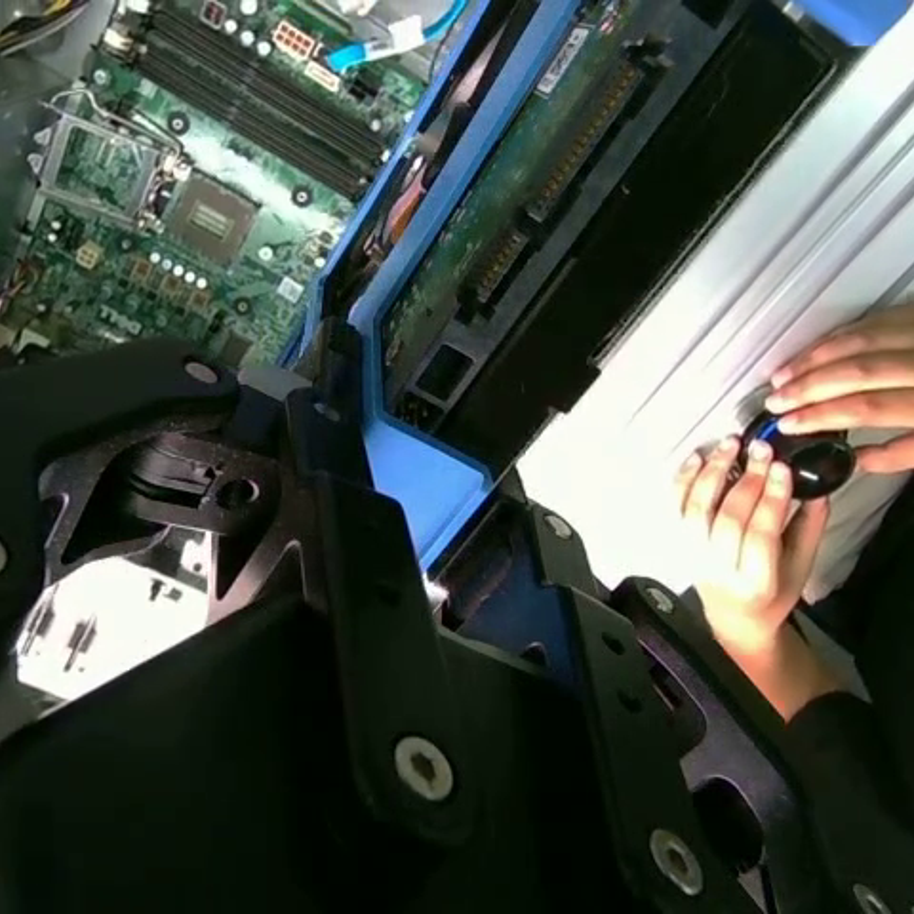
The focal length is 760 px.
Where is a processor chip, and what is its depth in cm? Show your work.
Position in the image: (212, 218)
Endpoints: (176, 202), (246, 237)
Size in the image = √((246 - 176)² + (237 - 202)²) = 78 px
Real size ≈ 4.3 cm
Depth = focal length × real size / size in the image = 760 × 4.3 / 78 = 41.9 cm
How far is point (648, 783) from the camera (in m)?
0.08
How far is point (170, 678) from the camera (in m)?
0.07
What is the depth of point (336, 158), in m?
0.40
